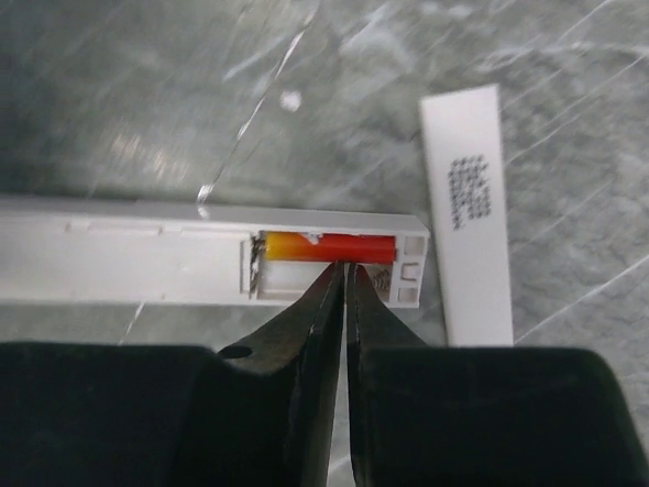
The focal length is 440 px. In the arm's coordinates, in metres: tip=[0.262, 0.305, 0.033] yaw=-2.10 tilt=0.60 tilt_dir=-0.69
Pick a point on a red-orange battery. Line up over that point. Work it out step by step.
Red-orange battery: at (284, 245)
Where the gripper would land: (341, 254)
Error right in the image ≈ -0.019 m
Error up in the image ≈ 0.013 m
Image right, in the arm's axes = (cos(yaw), sin(yaw)) = (cos(-2.10), sin(-2.10)) = (-0.505, -0.863)
Image up, in the arm's axes = (-sin(yaw), cos(yaw)) = (0.863, -0.505)
Move = error right × image right + error up × image up = -0.019 × (-0.505, -0.863) + 0.013 × (0.863, -0.505) = (0.021, 0.010) m
New position = tip + move = (0.262, 0.305) + (0.021, 0.010) = (0.283, 0.315) m
Length of the move = √(0.021² + 0.010²) = 0.023 m
Lined up before moving (within 0.02 m)? 0.023 ≥ 0.02, so no
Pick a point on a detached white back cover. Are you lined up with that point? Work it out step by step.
Detached white back cover: at (460, 121)
Where the gripper would land: (341, 254)
Error right in the image ≈ 0.042 m
Error up in the image ≈ 0.050 m
Image right, in the arm's axes = (cos(yaw), sin(yaw)) = (cos(-2.10), sin(-2.10)) = (-0.505, -0.863)
Image up, in the arm's axes = (-sin(yaw), cos(yaw)) = (0.863, -0.505)
Move = error right × image right + error up × image up = 0.042 × (-0.505, -0.863) + 0.050 × (0.863, -0.505) = (0.022, -0.061) m
New position = tip + move = (0.262, 0.305) + (0.022, -0.061) = (0.284, 0.244) m
Length of the move = √(0.022² + (-0.061)²) = 0.065 m
Lined up (within 0.02 m)? 0.065 ≥ 0.02, so no
